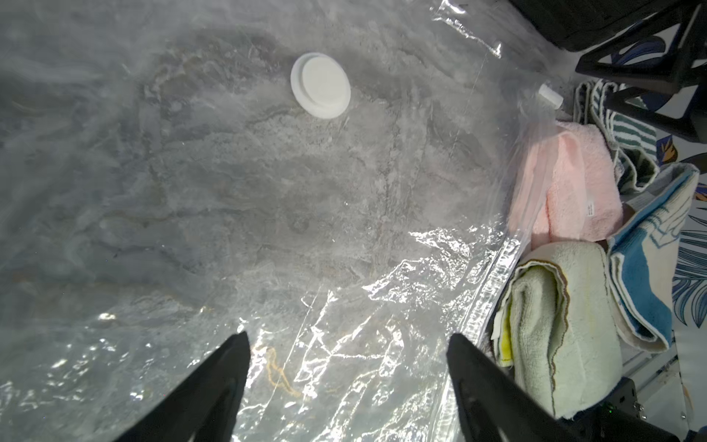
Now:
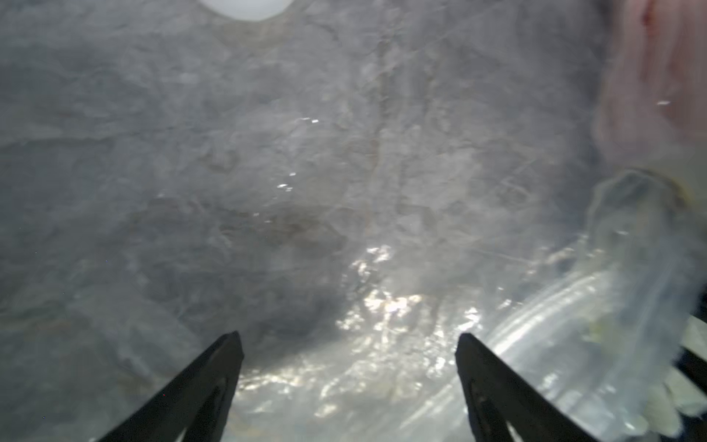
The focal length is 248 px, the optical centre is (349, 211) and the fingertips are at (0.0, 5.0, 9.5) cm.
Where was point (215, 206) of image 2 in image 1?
[292, 252]
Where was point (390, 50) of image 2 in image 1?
[391, 172]
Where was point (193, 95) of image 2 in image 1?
[290, 191]
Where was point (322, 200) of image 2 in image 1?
[348, 253]
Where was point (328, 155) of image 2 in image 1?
[354, 228]
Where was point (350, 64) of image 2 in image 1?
[370, 179]
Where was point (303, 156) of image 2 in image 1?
[341, 227]
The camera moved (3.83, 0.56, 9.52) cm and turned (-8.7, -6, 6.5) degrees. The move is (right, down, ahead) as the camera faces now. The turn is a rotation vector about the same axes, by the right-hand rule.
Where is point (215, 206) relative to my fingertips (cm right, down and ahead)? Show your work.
In image 1: (292, 252)
Lens distortion: small
Without the rotation = (292, 252) rotated by (8.7, 6, -6.5) degrees = (322, 218)
Parallax in x = 322 − 215 = 107 px
Pixels from centre = 322 − 349 = -27 px
Depth = (focal length × move right − pixels from centre × move ahead) / parallax = (248 × 3.83 − (-27) × 9.52) / 107 = (949.84 − (-257.04)) / 107 = 1206.88 / 107 = 11.3 cm
Right of the camera = (x − centre x) × depth / focal length = (215 − 349) × 11.3 / 248 = -6.1 cm
Down from the camera = (y − centre y) × depth / focal length = (206 − 211) × 11.3 / 248 = -0.2 cm
From the fingertips = (right, down, depth) − fingertips = (-6.1, -0.2, 11.3) − (0.0, 5.0, 9.5) = (-6.1, -5.2, 1.8) cm
Between the fingers? no
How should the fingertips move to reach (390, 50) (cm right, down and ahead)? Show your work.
In image 1: (391, 172)
Lens distortion: small
Without the rotation = (391, 172) rotated by (8.7, 6, -6.5) degrees = (413, 124)
Parallax in y = 124 − 50 = 74 px
Pixels from centre = 124 − 211 = -87 px
Depth = (focal length × move down − pixels from centre × move ahead) / parallax = (248 × 0.56 − (-87) × 9.52) / 74 = (138.88 − (-828.24)) / 74 = 967.12 / 74 = 13.1 cm
Right of the camera ≈ 2.2 cm
Down from the camera ≈ -7.9 cm
From the fingertips = (right, down, depth) − fingertips = (2.2, -7.9, 13.1) − (0.0, 5.0, 9.5) = (2.2, -12.9, 3.6) cm
Between the fingers? no
